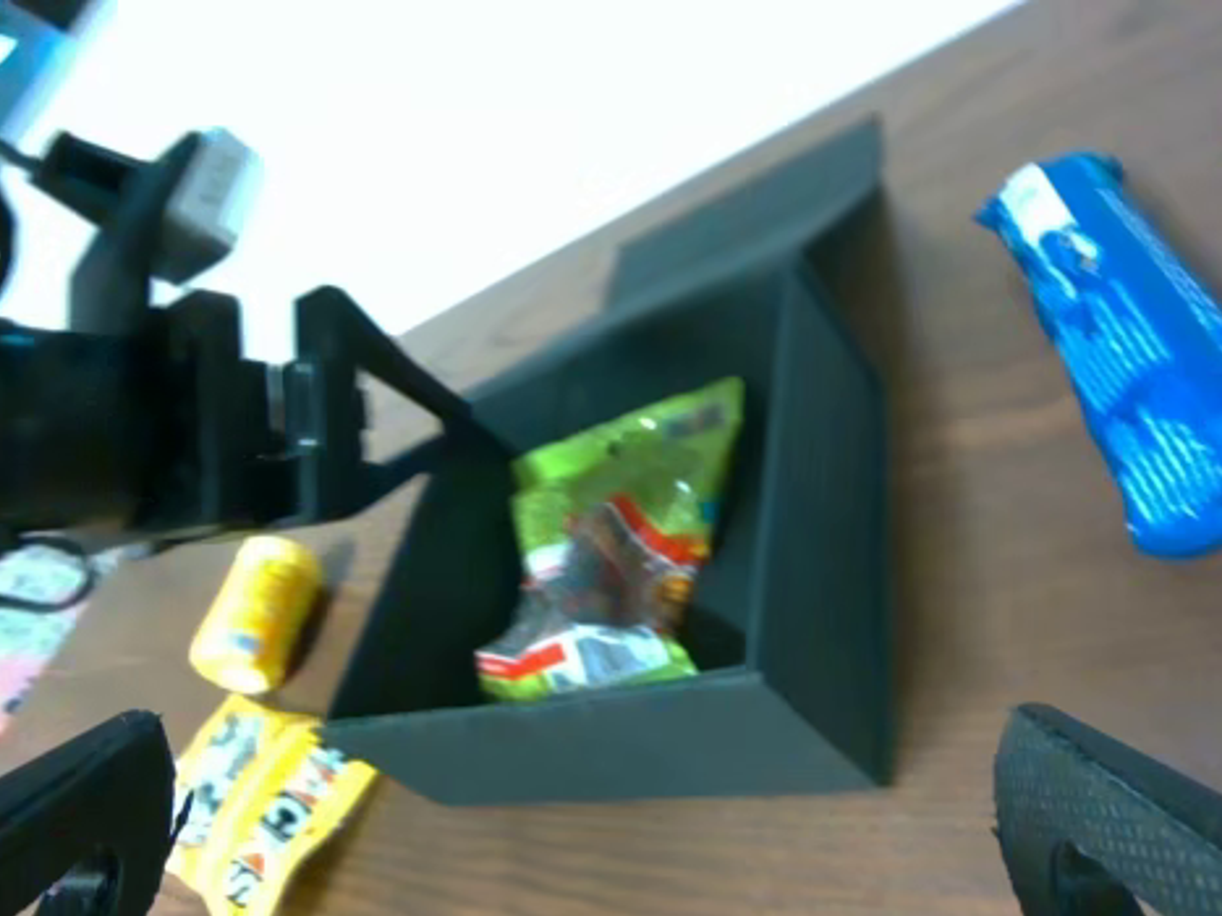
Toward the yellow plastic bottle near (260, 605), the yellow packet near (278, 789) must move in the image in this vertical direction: up.
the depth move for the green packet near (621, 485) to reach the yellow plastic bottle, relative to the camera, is farther
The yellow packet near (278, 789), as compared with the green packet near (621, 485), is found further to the left in the image.
